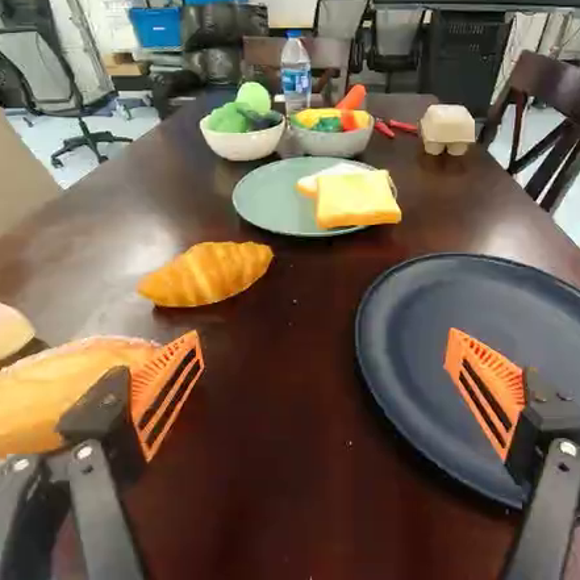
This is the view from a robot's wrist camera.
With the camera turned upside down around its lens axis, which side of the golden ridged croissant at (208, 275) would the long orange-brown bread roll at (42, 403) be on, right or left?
right

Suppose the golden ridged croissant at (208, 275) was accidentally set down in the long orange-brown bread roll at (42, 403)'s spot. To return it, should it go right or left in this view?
right

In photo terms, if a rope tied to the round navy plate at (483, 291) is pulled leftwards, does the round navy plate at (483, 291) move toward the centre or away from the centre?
toward the centre

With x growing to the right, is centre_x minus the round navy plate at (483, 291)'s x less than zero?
yes

